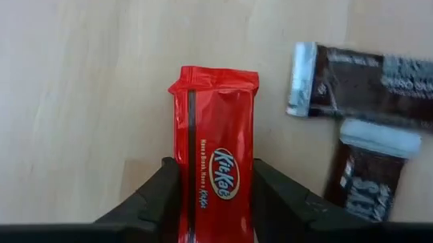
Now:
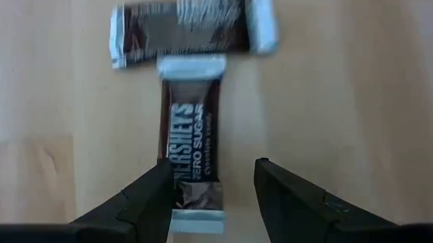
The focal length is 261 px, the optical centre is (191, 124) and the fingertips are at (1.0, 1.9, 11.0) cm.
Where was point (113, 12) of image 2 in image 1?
[298, 48]
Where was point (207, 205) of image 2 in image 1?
out of view
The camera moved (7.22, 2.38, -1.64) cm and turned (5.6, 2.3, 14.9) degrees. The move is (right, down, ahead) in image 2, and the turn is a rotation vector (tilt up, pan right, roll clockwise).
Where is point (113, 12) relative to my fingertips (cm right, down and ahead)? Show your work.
In image 1: (298, 48)
Lens distortion: small
Without the rotation = (298, 48) rotated by (-5.6, -2.3, -14.9) degrees = (265, 53)
Parallax in x = 265 - 113 = 152 px
Pixels from centre = 265 - 191 = 74 px
Depth = (focal length × move right - pixels from centre × move ahead) / parallax = (261 × 7.22 - 74 × (-1.64)) / 152 = (1884.42 - (-121.36)) / 152 = 2005.78 / 152 = 13.2 cm
Right of the camera = (x - centre x) × depth / focal length = (113 - 191) × 13.2 / 261 = -3.9 cm
Down from the camera = (y - centre y) × depth / focal length = (12 - 124) × 13.2 / 261 = -5.7 cm
Offset = (right, down, depth) - fingertips = (-3.9, -5.7, 13.2) - (1.0, 1.9, 11.0) = (-4.9, -7.6, 2.2) cm
Is that point where the fingertips would close? no
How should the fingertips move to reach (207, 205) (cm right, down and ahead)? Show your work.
In image 1: out of view, so can't triangulate
Estimated depth ≈ 10.9 cm
Right of the camera = (x - centre x) × depth / focal length = (207 - 191) × 10.9 / 261 = 0.7 cm
Down from the camera = (y - centre y) × depth / focal length = (205 - 124) × 10.9 / 261 = 3.4 cm
Offset = (right, down, depth) - fingertips = (0.7, 3.4, 10.9) - (1.0, 1.9, 11.0) = (-0.3, 1.5, -0.1) cm
Is that point where the fingertips would close? maybe
